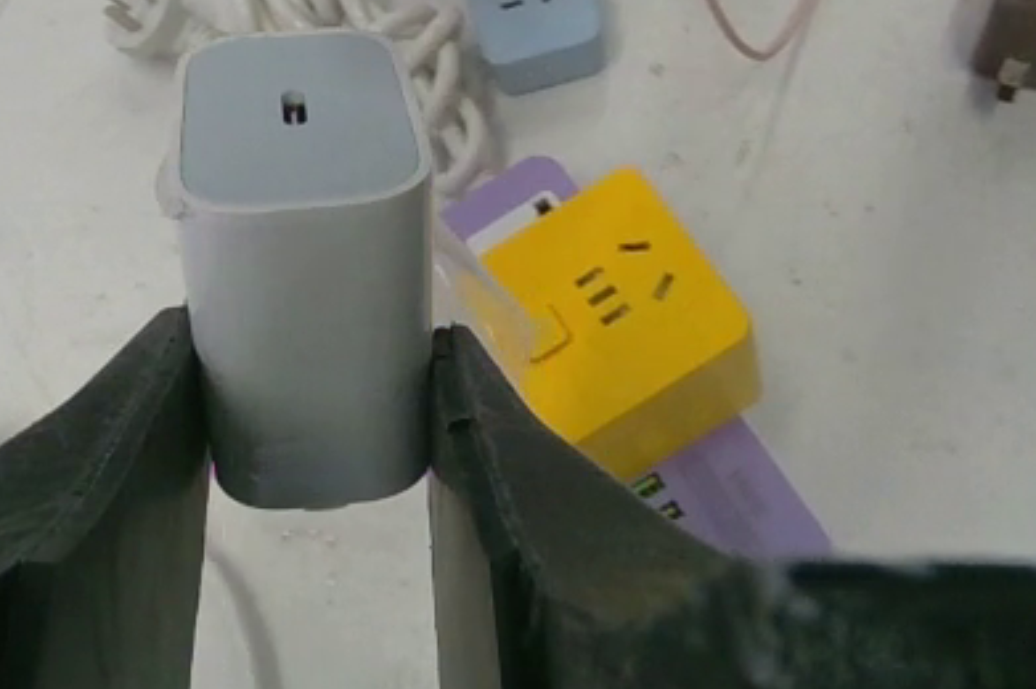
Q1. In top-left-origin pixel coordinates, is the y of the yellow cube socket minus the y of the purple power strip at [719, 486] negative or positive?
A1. Negative

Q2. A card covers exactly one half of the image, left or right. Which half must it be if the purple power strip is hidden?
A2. Right

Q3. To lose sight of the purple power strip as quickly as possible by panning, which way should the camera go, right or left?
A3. Left

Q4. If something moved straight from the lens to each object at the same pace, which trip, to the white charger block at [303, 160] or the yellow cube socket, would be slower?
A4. The yellow cube socket

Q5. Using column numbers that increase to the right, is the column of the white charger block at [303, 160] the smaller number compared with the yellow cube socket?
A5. Yes

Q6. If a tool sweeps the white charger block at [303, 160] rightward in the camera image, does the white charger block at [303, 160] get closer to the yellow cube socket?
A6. Yes

